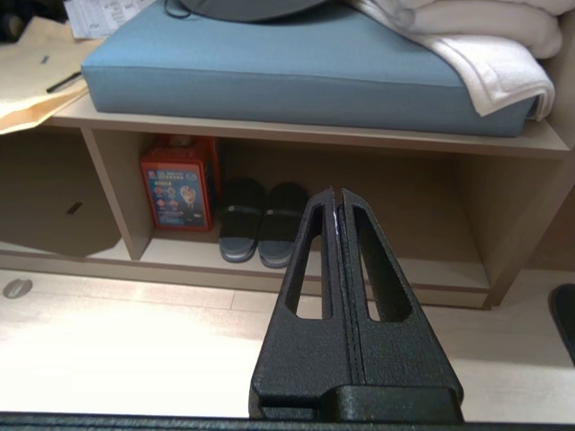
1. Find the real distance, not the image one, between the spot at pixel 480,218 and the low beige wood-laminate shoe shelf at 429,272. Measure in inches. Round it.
7
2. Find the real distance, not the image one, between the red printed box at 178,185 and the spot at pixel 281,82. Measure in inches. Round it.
15
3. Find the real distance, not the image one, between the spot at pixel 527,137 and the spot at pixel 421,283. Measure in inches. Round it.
14
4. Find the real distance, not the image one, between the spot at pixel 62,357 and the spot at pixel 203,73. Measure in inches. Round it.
25
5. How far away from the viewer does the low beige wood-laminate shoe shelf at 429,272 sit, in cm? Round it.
86
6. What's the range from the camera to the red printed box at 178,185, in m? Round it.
0.87
